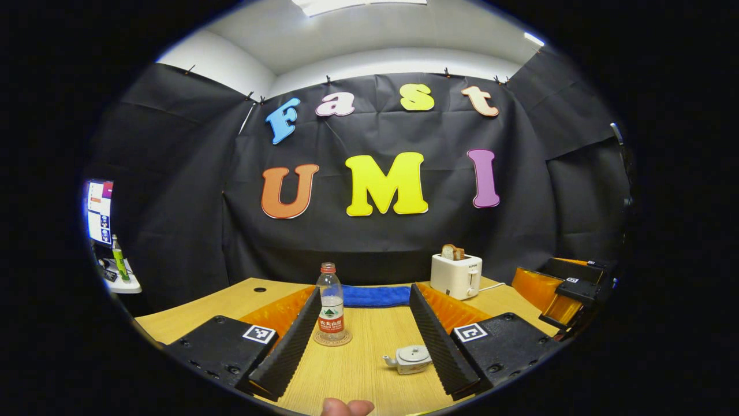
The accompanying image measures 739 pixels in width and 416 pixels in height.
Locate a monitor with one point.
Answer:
(98, 212)

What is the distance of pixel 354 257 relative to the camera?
69.8cm

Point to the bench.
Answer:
(358,370)

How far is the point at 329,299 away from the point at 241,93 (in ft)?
4.972

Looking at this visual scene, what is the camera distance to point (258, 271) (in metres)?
0.743

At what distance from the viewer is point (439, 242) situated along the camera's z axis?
2.245 ft

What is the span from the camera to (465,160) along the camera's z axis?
28.17 inches

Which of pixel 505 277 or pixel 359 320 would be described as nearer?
pixel 359 320

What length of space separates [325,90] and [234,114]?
2.079 feet

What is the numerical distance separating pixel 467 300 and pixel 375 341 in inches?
12.57

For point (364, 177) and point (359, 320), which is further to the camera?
point (364, 177)

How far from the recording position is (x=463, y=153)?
2.370ft

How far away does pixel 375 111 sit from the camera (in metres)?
0.810

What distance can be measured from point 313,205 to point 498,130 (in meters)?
1.004

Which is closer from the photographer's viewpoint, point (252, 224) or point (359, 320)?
point (359, 320)

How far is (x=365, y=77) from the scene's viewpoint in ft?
2.816

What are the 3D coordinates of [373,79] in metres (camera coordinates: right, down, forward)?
(0.031, -0.910, 0.846)

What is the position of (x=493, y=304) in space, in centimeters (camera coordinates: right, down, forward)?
(36.0, 30.2, 37.2)

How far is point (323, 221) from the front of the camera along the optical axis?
0.731 m
